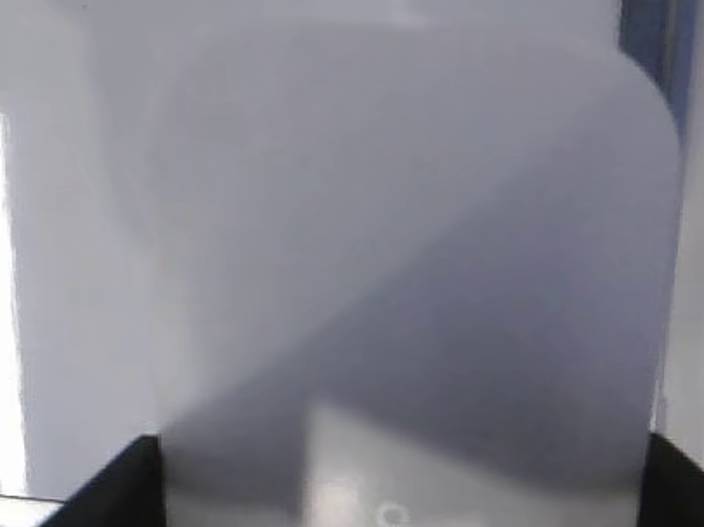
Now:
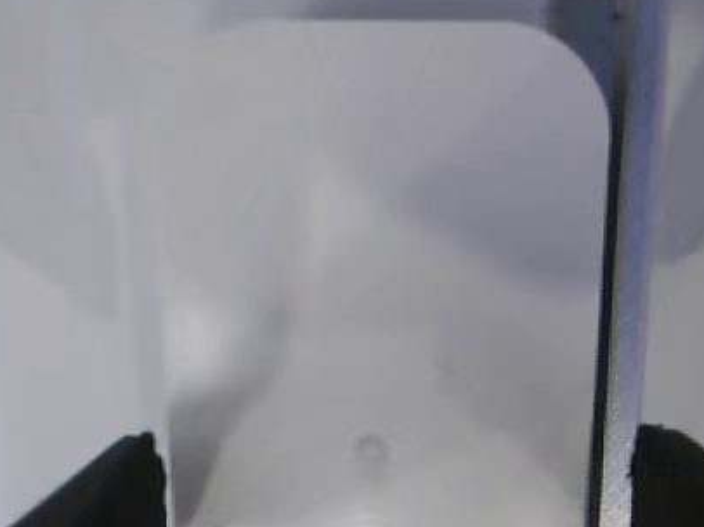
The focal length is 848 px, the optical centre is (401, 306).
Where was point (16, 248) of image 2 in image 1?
out of view
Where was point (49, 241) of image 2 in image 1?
out of view
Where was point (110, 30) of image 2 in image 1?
out of view
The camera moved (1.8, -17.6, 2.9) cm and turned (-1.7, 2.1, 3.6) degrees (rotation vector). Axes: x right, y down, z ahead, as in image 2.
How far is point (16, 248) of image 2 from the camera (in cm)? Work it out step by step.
Same point in image 1: out of view, so can't triangulate
Depth: about 16.3 cm
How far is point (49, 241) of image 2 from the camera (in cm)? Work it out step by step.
Same point in image 1: out of view, so can't triangulate
Depth: about 16.2 cm
